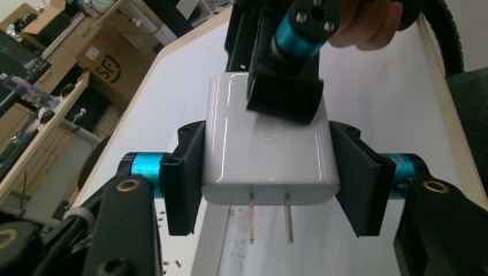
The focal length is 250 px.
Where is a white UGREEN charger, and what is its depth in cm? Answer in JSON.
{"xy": [269, 160], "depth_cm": 8.6}
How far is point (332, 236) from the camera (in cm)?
16.6
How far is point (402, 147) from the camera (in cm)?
17.1
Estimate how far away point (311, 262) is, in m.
0.16
